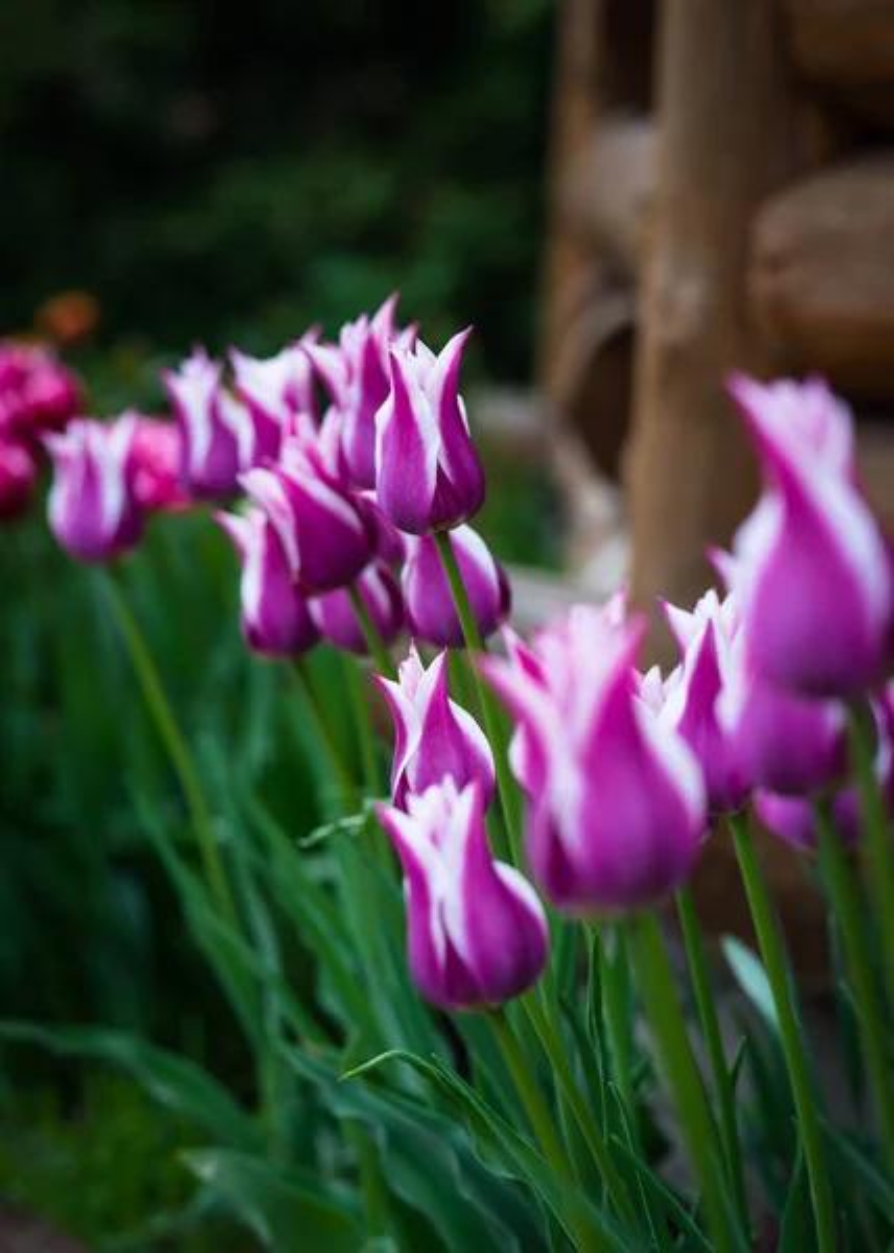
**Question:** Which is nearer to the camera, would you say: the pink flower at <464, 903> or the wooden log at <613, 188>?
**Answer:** the pink flower

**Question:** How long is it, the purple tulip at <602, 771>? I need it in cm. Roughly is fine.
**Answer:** 8cm

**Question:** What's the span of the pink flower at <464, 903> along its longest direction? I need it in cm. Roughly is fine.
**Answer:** 6cm

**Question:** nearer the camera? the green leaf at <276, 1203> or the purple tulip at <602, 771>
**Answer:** the purple tulip

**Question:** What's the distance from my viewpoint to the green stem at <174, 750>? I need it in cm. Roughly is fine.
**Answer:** 110cm

